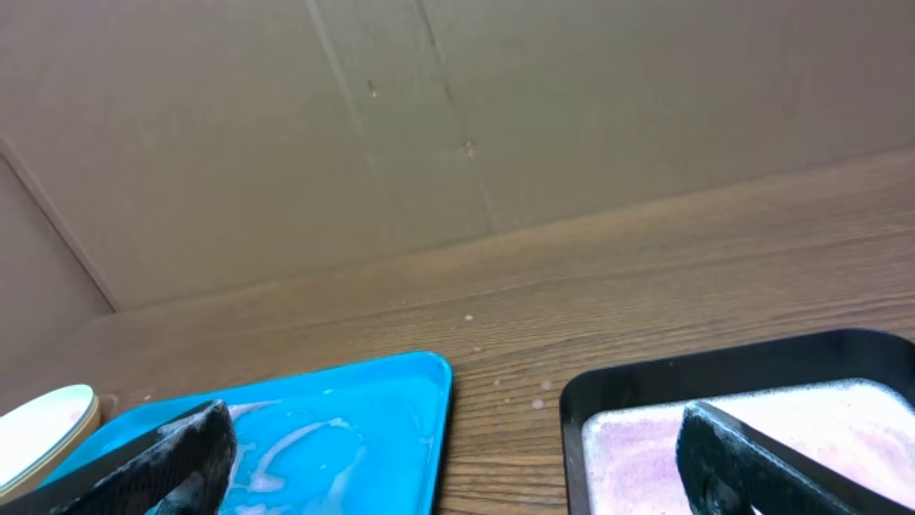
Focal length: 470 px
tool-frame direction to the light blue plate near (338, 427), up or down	down
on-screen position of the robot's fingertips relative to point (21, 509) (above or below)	above
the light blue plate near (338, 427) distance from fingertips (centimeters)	33.3
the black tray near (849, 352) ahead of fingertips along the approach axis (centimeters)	14.6
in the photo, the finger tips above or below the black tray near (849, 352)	below
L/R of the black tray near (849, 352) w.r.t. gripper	right
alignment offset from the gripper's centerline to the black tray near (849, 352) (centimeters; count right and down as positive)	22.6, 8.9
